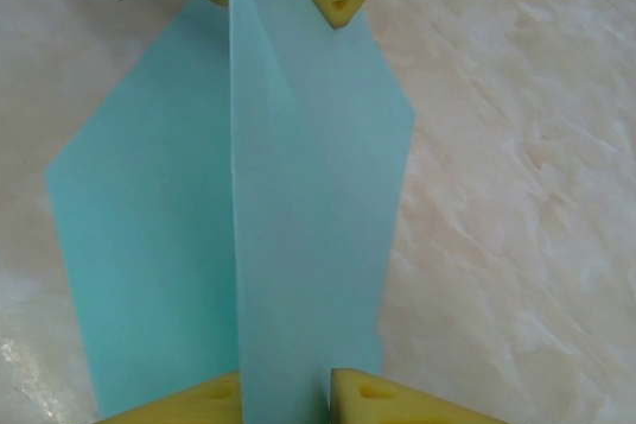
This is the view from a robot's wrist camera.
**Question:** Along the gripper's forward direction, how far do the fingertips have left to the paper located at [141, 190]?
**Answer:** About 53 millimeters

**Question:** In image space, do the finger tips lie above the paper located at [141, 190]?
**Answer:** No

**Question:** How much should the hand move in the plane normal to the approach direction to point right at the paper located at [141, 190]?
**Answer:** Left by 44 millimeters, then up by 22 millimeters

